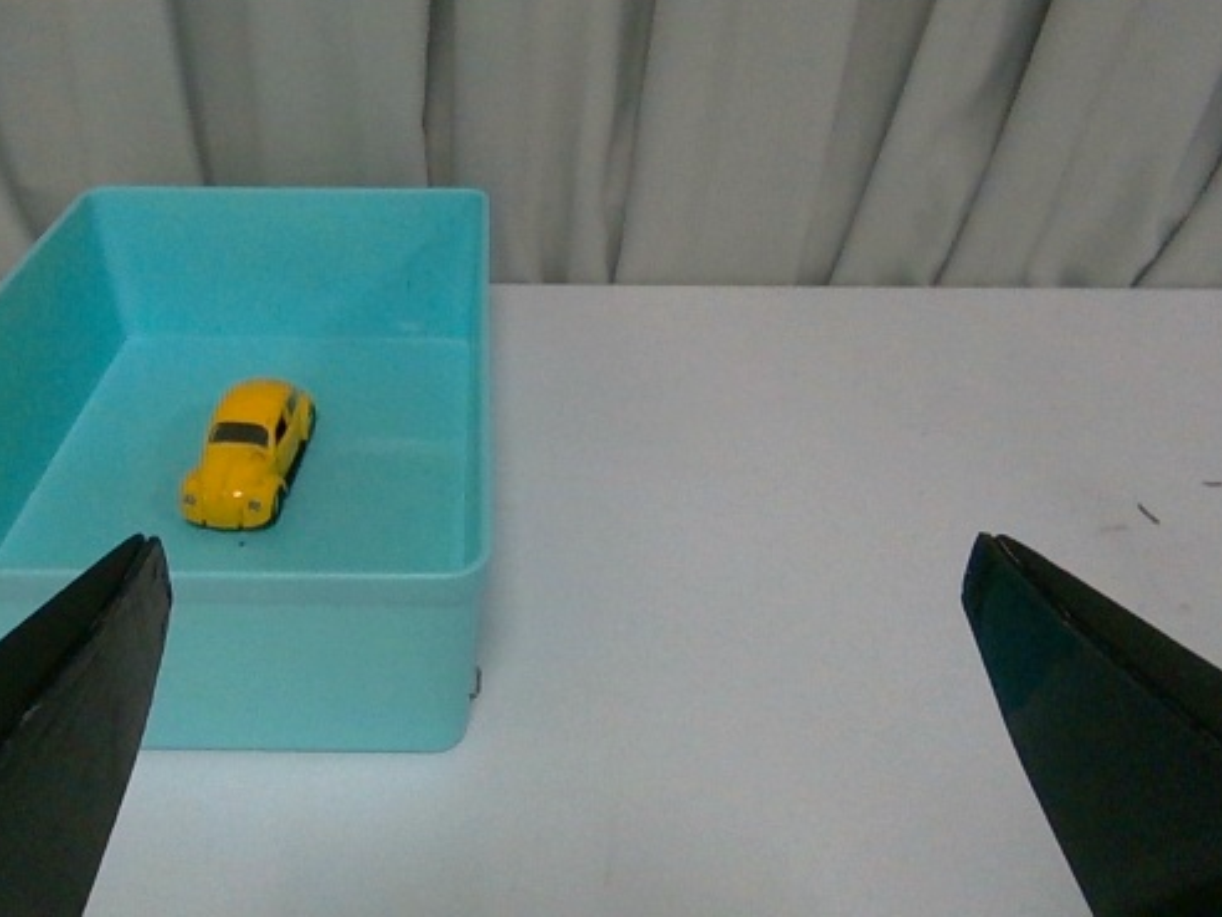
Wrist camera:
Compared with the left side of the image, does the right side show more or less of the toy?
less
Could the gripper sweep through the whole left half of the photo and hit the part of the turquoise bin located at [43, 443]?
yes
